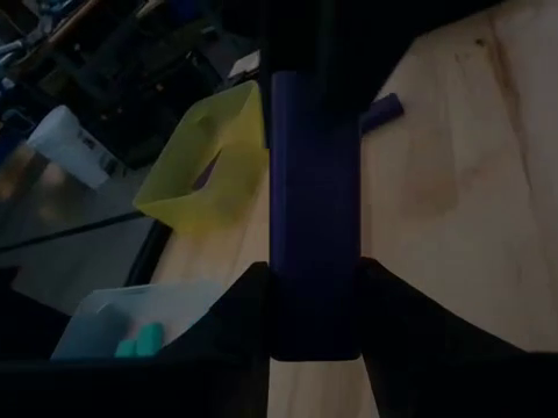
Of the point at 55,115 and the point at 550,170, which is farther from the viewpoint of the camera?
the point at 55,115

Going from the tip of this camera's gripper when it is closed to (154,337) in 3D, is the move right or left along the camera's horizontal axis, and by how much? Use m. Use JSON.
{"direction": "left", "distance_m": 0.132}

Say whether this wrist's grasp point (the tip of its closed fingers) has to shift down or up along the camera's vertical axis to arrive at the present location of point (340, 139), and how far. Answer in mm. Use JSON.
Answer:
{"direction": "up", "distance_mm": 38}

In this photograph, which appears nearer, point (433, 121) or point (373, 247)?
point (373, 247)

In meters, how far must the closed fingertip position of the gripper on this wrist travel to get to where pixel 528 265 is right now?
0.192

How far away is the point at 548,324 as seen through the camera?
209 mm

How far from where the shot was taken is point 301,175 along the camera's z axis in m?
0.100

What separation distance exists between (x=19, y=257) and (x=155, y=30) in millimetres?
2400

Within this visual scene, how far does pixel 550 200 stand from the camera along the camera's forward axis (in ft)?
0.823

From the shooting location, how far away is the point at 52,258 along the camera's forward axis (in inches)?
113.88

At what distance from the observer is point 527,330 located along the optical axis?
0.699 ft

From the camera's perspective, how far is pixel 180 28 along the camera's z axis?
3.481 meters

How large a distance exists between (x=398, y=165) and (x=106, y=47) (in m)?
3.677

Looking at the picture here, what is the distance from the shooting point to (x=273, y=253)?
100 millimetres

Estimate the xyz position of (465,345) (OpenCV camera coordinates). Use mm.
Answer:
(30, 22, 60)

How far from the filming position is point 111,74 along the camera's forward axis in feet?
11.074

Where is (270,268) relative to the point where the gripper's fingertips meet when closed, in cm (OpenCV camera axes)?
(-1.3, -0.5, -1.2)

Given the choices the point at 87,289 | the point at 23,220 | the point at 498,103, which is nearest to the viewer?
the point at 498,103

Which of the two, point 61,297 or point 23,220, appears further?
point 23,220

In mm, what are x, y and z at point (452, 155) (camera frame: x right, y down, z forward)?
(147, -46, 318)

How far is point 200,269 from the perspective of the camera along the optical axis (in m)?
0.413

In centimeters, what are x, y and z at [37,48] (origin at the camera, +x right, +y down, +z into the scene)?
(-195.8, -130.7, 304.4)

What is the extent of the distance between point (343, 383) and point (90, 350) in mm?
258

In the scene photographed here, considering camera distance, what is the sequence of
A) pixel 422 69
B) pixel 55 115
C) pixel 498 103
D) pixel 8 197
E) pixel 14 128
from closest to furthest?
1. pixel 498 103
2. pixel 422 69
3. pixel 55 115
4. pixel 14 128
5. pixel 8 197

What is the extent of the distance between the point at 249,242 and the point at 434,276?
0.193 metres

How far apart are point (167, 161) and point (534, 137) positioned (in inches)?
15.70

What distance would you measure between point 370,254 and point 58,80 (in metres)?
3.753
